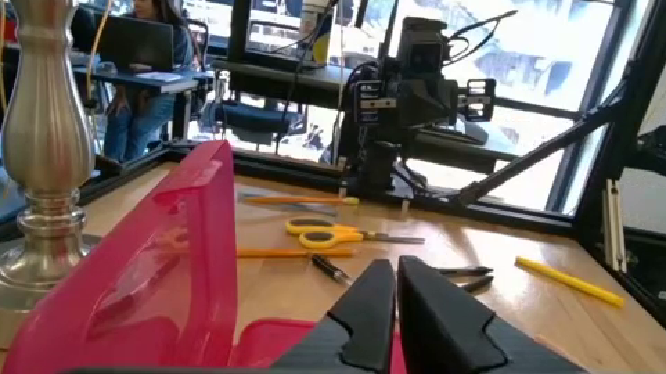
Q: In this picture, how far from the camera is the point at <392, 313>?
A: around 8 centimeters
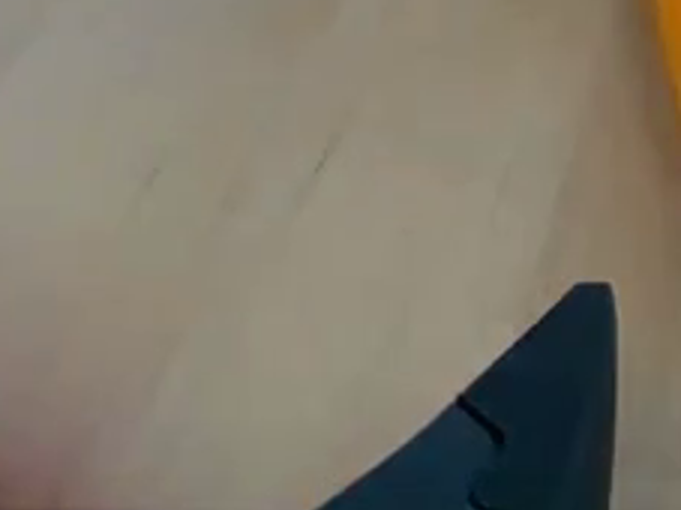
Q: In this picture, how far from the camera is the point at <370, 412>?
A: around 13 centimeters
